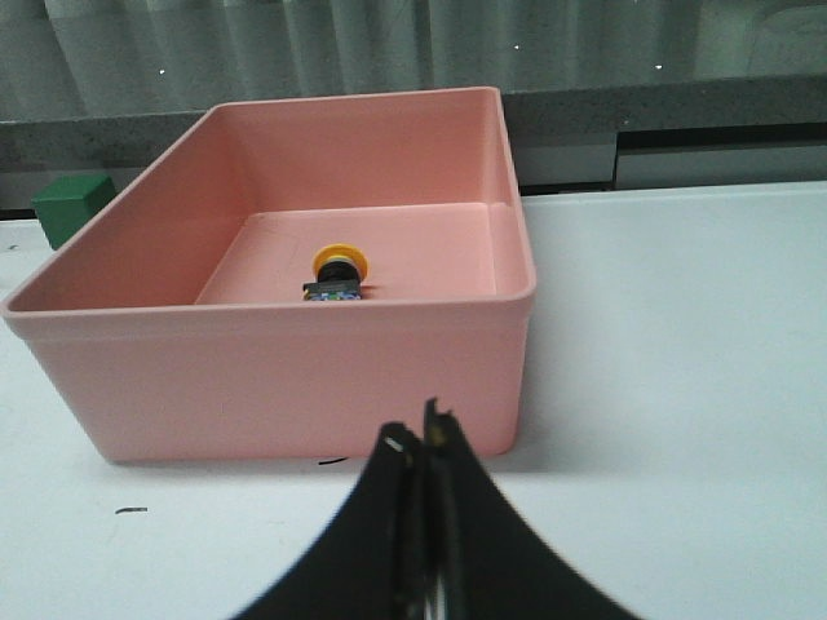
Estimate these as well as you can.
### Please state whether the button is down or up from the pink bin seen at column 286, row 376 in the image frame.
up

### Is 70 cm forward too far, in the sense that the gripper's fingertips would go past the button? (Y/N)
Y

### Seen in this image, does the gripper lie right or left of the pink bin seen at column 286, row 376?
right

